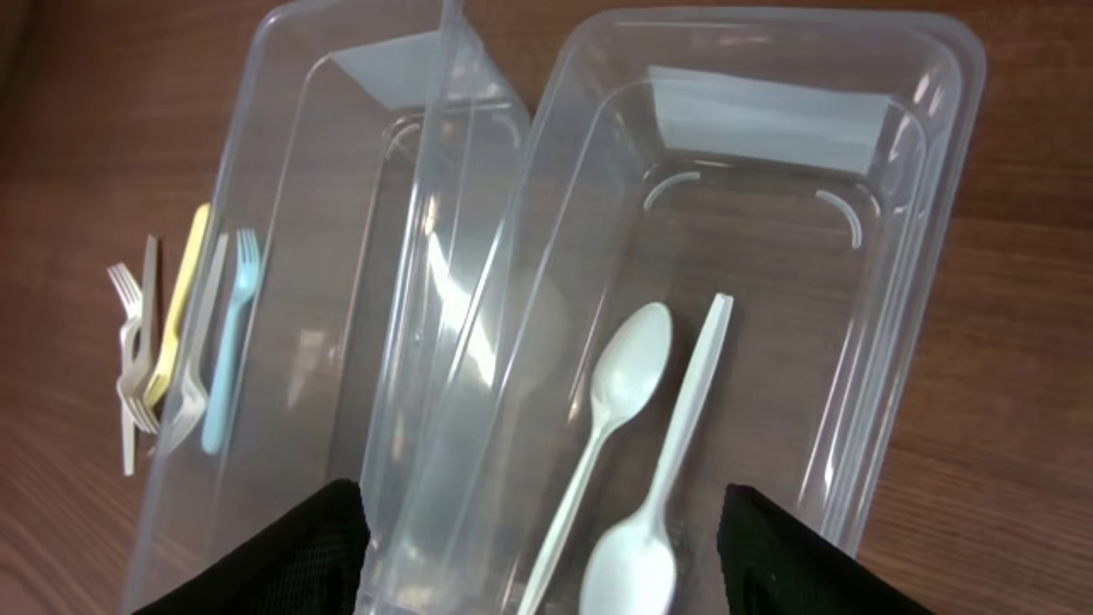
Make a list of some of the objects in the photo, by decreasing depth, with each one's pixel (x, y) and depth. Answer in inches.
- white plastic fork: [120, 274], 18.5 in
- white plastic fork: [140, 368], 16.8 in
- blue plastic fork: [248, 260], 16.0 in
- white plastic fork: [195, 397], 15.9 in
- clear plastic bin: [371, 151], 14.3 in
- white plastic spoon: [627, 373], 10.2 in
- clear plastic bin: [801, 168], 9.8 in
- white plastic spoon: [632, 568], 9.4 in

